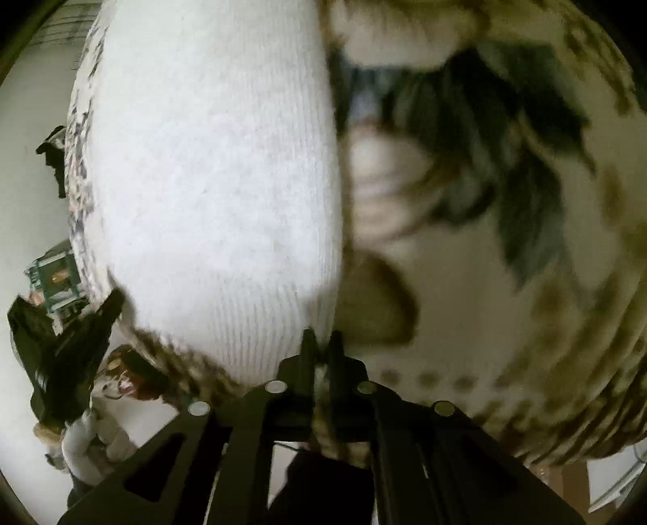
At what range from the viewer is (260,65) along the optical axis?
0.297 ft

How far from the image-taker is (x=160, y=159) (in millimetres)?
136

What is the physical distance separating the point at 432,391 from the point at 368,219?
10.3 centimetres

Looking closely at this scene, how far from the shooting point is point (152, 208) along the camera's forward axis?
0.519 ft

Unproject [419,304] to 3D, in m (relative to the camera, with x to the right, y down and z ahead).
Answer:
(0.047, 0.015, 0.110)

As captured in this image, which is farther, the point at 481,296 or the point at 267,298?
the point at 267,298

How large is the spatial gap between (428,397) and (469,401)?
26 millimetres

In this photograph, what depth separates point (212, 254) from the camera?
0.480ft

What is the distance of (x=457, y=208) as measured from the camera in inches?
3.53

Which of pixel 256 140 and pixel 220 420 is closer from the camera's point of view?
pixel 220 420

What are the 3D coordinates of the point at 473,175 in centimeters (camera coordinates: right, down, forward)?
(6.2, -3.9, 8.2)

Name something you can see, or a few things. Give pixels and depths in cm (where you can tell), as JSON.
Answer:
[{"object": "dark garment", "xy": [65, 343]}, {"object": "blanket", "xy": [506, 282], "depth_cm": 8.9}]

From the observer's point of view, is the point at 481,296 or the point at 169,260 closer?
the point at 481,296

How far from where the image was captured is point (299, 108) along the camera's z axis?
96 mm

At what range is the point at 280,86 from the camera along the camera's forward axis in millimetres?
93

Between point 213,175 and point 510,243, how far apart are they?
15.3 cm

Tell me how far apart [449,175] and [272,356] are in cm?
14.7

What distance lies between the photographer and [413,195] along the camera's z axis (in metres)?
0.10
